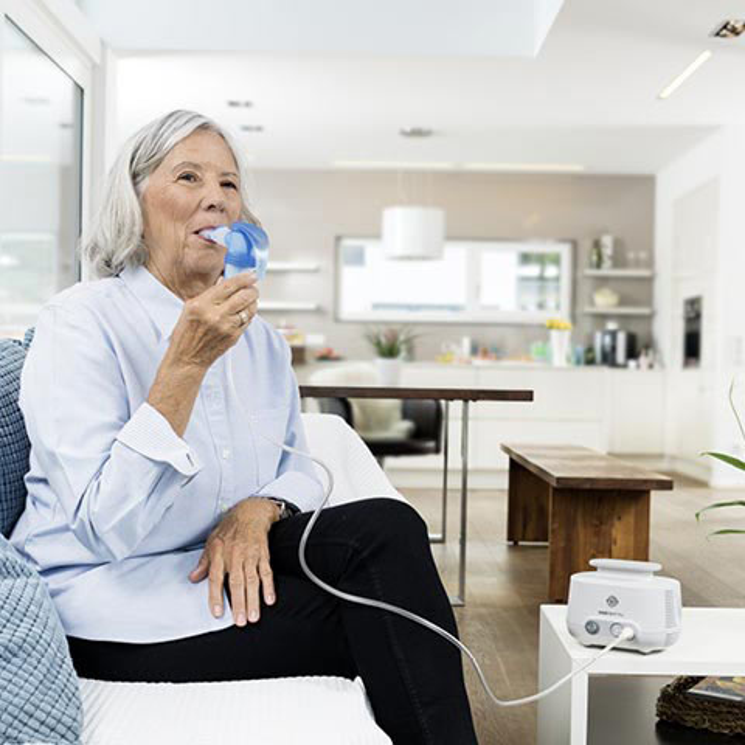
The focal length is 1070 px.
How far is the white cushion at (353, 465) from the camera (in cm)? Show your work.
Opposite edges: (302, 413), (404, 500)
Actual size ≈ 29.5 cm
Size in pixels = √((404 − 302)² + (500 − 413)²) = 134 px
Distance from the camera = focal length × actual size ÷ size in pixels = 1070 × 29.5 ÷ 134 = 235.6 cm
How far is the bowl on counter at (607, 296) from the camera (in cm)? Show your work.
Opposite edges: (592, 298), (620, 298)
Actual size ≈ 22.4 cm
Size in pixels = 620 − 592 = 28 px
Distance from the camera = focal length × actual size ÷ size in pixels = 1070 × 22.4 ÷ 28 = 856.0 cm
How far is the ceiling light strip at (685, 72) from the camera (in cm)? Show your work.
Opposite edges: (659, 99), (711, 50)
Actual size ≈ 38.6 cm
Size in pixels = √((711 − 659)² + (99 − 50)²) = 71 px
Distance from the camera = focal length × actual size ÷ size in pixels = 1070 × 38.6 ÷ 71 = 581.7 cm
